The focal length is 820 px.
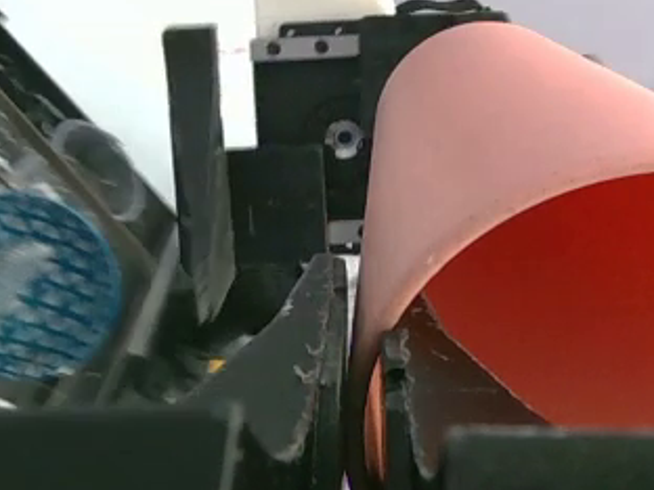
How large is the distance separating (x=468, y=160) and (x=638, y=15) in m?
0.86

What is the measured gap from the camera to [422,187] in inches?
4.95

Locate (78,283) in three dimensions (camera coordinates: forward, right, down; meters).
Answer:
(0.512, -0.150, 0.022)

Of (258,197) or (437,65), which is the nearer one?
(437,65)

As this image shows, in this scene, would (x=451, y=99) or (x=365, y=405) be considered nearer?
(x=365, y=405)

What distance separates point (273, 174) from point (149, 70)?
469mm

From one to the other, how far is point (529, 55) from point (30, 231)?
0.40 metres

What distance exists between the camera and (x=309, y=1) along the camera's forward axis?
0.34m

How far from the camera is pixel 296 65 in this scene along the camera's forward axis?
1.124 feet

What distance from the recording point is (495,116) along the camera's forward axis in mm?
133

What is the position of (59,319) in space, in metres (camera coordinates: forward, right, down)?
(0.518, -0.163, 0.044)

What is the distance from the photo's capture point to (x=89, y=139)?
29.52 inches

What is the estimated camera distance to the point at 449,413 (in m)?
0.08

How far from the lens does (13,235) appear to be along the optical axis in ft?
1.66

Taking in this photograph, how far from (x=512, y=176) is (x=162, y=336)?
25.90 inches

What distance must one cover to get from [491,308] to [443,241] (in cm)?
9.3

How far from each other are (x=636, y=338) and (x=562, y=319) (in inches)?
0.72

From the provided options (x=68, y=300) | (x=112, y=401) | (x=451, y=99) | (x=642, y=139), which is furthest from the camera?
(x=112, y=401)

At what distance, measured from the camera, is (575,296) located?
0.611 ft

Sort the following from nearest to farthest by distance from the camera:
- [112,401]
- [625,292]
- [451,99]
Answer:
[451,99] < [625,292] < [112,401]

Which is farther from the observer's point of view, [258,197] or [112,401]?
[112,401]

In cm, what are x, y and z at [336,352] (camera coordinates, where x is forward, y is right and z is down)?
(10.7, 0.1, 1.4)

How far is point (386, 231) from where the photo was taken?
127mm
